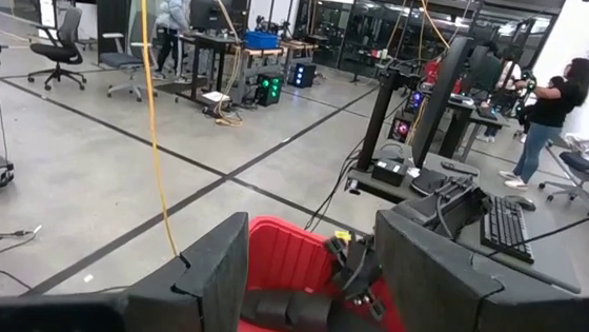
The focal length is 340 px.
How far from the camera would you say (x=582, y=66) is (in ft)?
11.441

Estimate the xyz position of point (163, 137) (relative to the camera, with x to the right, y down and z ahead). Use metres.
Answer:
(-1.378, -0.299, 3.522)

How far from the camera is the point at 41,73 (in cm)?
413.0

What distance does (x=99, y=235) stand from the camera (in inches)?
82.58

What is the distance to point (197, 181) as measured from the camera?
290.9 cm

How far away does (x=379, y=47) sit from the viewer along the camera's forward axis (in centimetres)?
567.2

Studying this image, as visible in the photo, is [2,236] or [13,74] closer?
[2,236]

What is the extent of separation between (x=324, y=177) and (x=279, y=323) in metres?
2.745

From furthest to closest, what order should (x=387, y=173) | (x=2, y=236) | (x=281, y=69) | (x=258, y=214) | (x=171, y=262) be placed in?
(x=281, y=69)
(x=258, y=214)
(x=2, y=236)
(x=387, y=173)
(x=171, y=262)

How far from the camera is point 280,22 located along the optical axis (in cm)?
579.9

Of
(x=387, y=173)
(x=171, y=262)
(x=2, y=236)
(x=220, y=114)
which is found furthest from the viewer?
(x=220, y=114)

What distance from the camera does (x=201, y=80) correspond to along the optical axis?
4.845 metres

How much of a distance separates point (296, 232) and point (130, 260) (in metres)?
1.569

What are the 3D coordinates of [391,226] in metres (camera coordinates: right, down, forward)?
(0.026, 0.016, 0.094)

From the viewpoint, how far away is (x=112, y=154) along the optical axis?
2.991m

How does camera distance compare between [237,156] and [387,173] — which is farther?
[237,156]

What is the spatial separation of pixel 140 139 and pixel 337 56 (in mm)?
3865

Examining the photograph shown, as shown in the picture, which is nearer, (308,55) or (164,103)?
(164,103)

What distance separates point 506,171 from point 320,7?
12.526 feet

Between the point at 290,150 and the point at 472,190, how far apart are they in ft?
10.569

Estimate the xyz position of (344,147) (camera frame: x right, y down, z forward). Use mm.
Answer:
(618, -237, 4282)

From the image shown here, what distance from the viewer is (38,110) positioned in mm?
3471

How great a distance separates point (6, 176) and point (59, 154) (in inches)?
20.69
